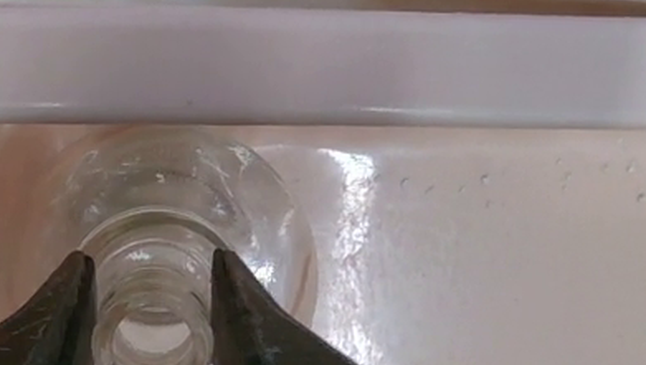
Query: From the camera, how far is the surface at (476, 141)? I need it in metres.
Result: Approximately 0.232m.
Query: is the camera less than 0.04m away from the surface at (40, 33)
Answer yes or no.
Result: No.
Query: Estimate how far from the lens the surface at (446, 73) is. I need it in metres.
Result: Approximately 0.095m.
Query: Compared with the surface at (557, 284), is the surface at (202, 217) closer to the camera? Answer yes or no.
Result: Yes.
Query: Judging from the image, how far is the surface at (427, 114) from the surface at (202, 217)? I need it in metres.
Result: Approximately 0.084m.
